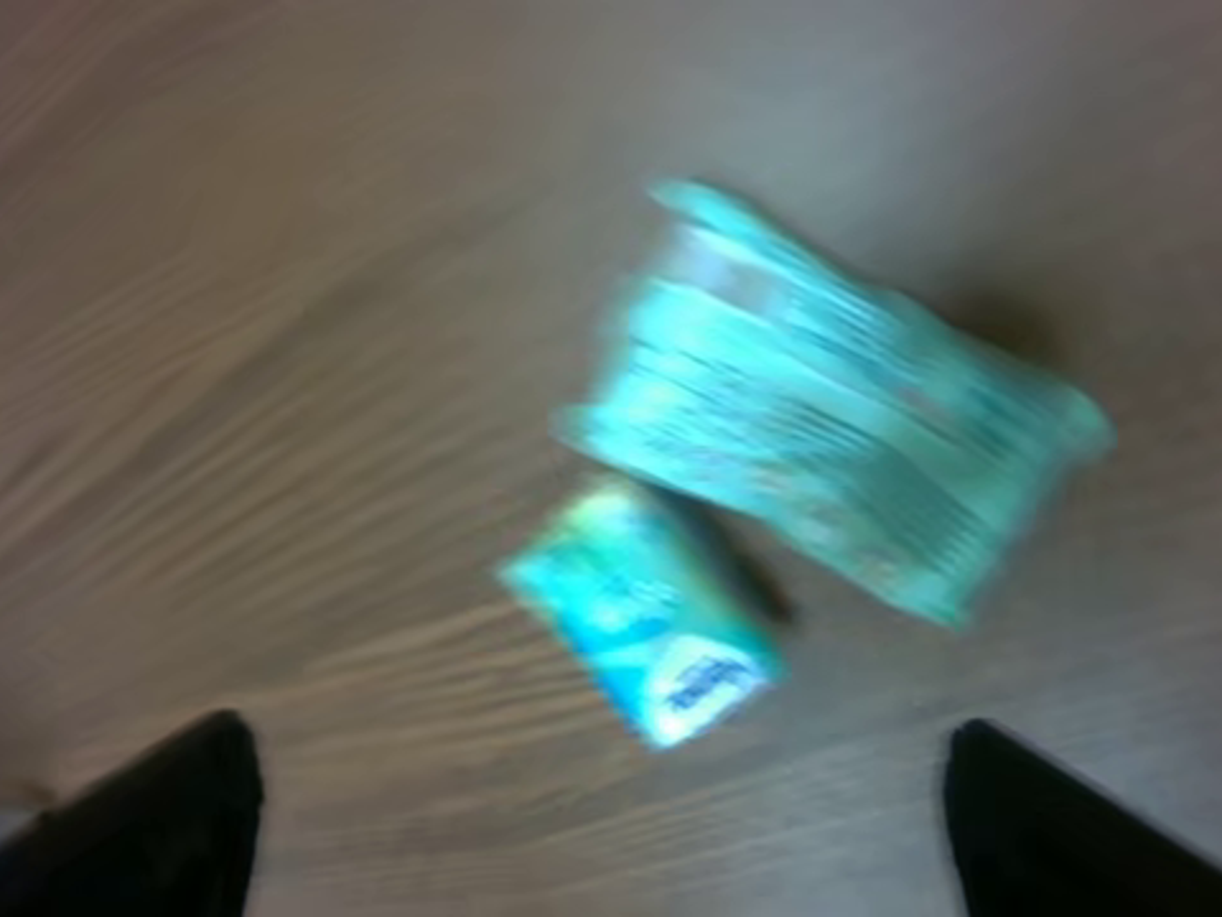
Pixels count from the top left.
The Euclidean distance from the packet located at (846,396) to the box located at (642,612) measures 3.2in.
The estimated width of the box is 3.0in.
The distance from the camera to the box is 9.1in.
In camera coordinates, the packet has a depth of 8.1in.
